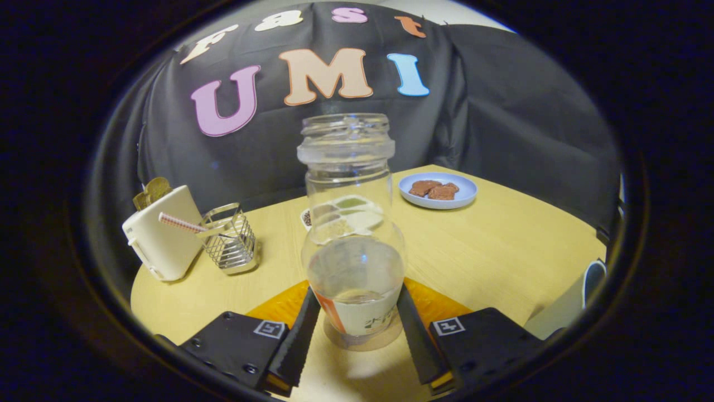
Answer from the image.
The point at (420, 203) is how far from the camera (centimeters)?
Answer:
about 37.6 centimeters
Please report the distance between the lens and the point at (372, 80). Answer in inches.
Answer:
about 21.1 inches
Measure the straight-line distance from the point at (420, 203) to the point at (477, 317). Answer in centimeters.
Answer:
about 32.7 centimeters
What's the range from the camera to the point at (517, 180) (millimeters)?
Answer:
about 635 millimeters
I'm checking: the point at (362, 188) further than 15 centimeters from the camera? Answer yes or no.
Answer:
no
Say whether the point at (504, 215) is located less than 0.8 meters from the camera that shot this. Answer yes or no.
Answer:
yes
